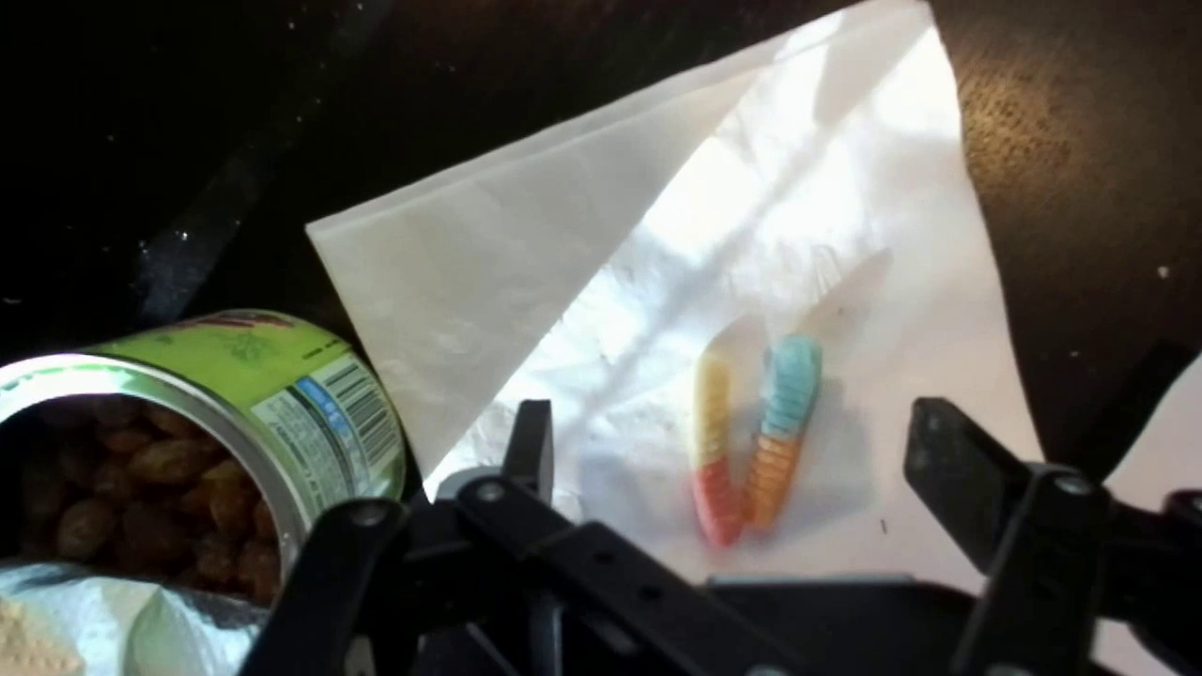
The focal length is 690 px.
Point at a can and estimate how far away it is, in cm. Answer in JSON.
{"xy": [252, 372], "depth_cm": 15.5}
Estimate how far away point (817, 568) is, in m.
0.206
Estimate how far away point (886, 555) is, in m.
0.204
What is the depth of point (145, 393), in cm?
14.0
